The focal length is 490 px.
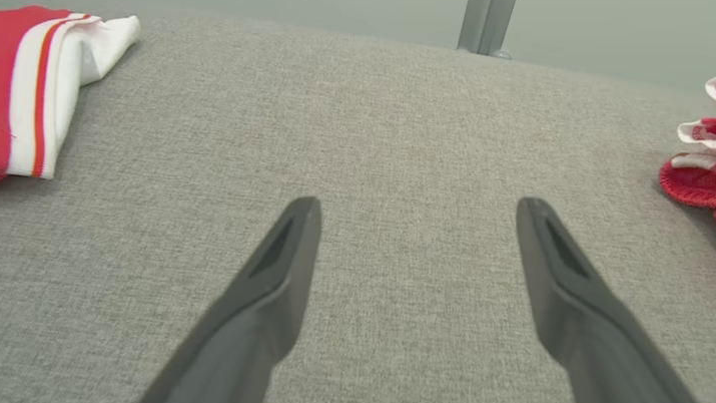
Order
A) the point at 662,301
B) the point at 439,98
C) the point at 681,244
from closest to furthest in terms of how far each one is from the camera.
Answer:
the point at 662,301 < the point at 681,244 < the point at 439,98

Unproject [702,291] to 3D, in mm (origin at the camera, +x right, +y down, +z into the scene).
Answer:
(162, 42, 214)

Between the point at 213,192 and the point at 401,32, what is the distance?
558 mm

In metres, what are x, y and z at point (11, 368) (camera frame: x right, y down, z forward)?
(-0.114, 0.055, 0.170)

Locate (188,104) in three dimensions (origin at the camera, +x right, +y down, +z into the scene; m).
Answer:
(-0.095, -0.055, 0.286)

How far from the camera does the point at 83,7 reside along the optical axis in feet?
1.29

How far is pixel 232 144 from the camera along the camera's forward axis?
0.26 meters

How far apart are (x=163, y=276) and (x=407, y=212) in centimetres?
10.9

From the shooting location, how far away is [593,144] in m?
0.30

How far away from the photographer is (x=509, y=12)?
691 millimetres

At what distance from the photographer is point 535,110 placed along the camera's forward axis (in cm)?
32.9

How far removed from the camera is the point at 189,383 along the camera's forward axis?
2.55 inches

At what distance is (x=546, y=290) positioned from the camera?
83mm

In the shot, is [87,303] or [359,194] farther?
[359,194]

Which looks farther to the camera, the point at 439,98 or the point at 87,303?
the point at 439,98

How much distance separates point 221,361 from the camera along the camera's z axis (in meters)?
0.07

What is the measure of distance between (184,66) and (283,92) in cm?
6.9

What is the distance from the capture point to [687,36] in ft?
2.25

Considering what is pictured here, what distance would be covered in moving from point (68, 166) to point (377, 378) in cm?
17.4

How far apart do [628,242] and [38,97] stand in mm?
296

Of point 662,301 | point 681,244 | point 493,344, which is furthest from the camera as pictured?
point 681,244

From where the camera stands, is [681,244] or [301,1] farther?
[301,1]

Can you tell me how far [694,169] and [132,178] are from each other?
0.944 ft
